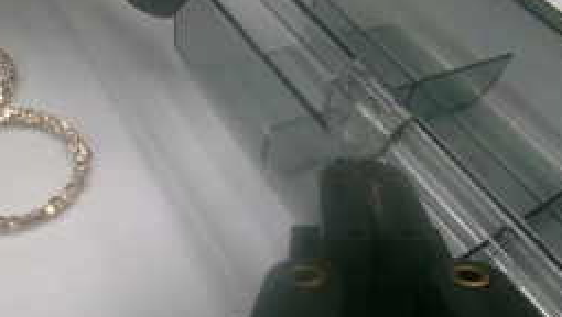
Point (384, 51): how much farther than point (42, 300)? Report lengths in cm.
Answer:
10.1 centimeters.
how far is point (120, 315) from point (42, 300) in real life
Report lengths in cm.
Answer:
1.8 centimeters.
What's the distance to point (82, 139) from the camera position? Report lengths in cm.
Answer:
15.3 centimeters.
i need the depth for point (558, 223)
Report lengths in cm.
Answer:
16.6 centimeters.
